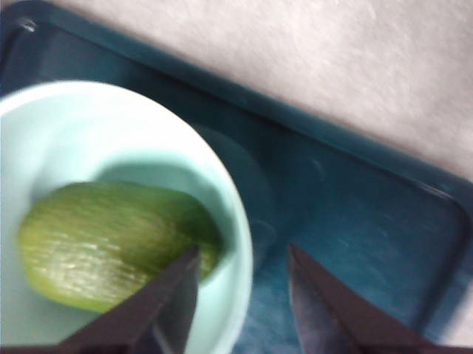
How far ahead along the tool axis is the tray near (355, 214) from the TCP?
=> 34 mm
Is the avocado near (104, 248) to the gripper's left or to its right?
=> left
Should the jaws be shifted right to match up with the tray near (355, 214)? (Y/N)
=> Y
